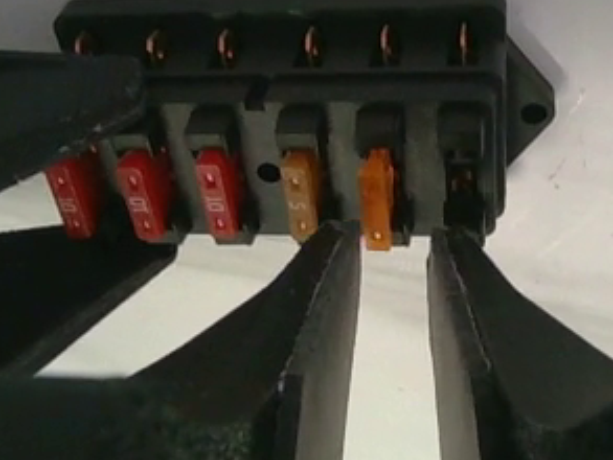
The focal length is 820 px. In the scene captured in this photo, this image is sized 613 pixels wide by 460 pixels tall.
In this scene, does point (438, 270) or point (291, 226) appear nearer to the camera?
point (438, 270)

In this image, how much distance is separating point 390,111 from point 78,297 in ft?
0.23

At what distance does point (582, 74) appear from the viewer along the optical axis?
15.9 centimetres

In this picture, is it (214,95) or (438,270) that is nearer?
(438,270)

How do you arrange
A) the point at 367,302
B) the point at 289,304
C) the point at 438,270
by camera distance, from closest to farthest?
the point at 289,304 → the point at 438,270 → the point at 367,302

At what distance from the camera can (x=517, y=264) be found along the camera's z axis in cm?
20.2

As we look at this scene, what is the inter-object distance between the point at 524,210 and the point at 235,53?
7.6cm

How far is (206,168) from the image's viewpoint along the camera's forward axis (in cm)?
15.5

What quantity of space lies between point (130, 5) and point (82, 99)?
0.099 ft

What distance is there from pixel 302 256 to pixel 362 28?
55mm

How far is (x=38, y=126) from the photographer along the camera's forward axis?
14.0 cm

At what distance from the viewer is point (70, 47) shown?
17.1cm

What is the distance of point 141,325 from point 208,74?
0.380ft

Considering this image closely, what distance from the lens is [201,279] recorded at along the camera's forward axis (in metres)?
0.23

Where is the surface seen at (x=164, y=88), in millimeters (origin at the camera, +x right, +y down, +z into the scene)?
(-27, -27, 159)

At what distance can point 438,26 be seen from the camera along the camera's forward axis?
15.2 cm

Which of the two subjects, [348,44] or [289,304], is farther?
[348,44]

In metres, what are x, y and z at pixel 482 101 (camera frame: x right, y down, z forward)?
(0.032, -0.023, 0.144)

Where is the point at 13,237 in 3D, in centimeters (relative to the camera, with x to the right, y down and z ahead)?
(-6.0, 0.1, 17.8)

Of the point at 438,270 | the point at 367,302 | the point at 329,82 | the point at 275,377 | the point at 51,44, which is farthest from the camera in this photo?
the point at 367,302

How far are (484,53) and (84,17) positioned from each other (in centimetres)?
8.0

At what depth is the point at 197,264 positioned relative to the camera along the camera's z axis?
8.98 inches

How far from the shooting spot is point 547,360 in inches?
3.26
